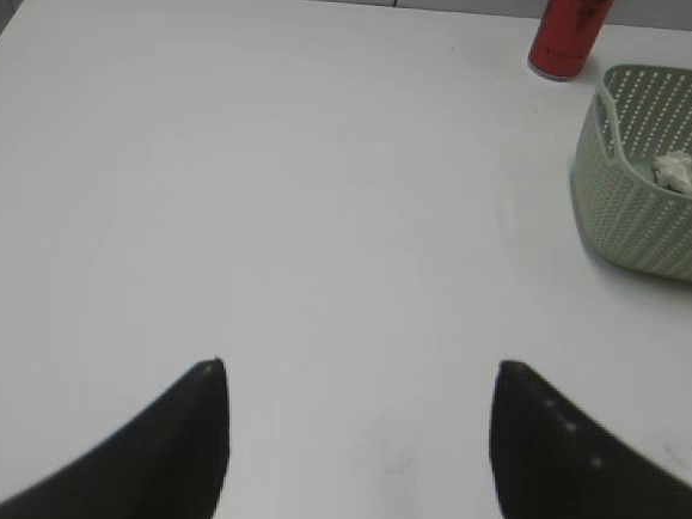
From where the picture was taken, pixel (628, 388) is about 37.3 cm away.
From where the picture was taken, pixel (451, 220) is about 45.6 cm away.
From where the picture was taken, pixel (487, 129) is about 53.3 cm away.
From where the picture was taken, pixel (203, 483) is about 10.3 cm away.
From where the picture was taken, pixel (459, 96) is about 56.5 cm away.
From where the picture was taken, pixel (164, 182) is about 46.6 cm away.
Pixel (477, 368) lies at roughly 37.6 cm from the camera.
